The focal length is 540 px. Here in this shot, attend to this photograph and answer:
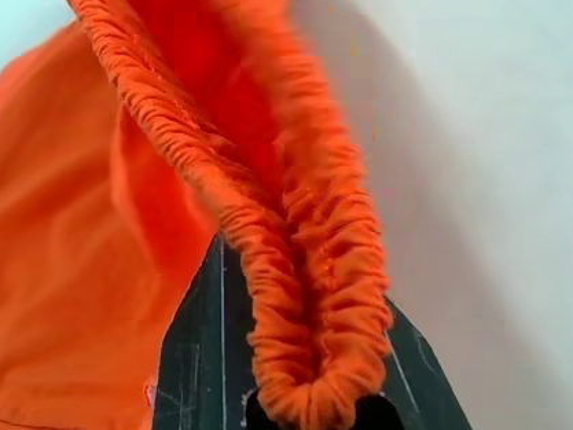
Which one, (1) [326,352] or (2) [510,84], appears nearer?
(1) [326,352]

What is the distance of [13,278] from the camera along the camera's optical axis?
0.635 feet

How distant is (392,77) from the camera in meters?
0.209

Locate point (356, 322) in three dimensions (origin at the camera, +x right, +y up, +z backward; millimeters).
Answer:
(8, -12, -63)

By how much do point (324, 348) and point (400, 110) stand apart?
15.0 centimetres

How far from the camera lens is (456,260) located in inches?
6.29

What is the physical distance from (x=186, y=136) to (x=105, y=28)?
26 mm

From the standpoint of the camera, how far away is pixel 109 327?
0.565 ft

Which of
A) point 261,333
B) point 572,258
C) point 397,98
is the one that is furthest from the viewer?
point 397,98

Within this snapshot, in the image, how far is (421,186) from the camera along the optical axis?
178 mm

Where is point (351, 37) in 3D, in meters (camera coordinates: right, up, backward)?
(0.027, 0.074, -0.229)

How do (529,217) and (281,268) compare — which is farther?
(529,217)

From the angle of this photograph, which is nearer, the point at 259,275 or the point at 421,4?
the point at 259,275

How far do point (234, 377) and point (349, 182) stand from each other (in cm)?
2.7

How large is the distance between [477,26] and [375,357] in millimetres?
183

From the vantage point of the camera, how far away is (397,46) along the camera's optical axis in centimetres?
21.8

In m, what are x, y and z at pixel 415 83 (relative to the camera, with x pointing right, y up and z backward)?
(0.047, 0.049, -0.204)

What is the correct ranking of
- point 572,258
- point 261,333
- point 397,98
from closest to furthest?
point 261,333 < point 572,258 < point 397,98

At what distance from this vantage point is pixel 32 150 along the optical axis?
0.746 ft

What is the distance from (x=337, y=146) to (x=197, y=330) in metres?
0.029

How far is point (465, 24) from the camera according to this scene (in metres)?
0.214

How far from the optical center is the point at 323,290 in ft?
0.212

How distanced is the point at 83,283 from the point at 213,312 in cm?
13.3
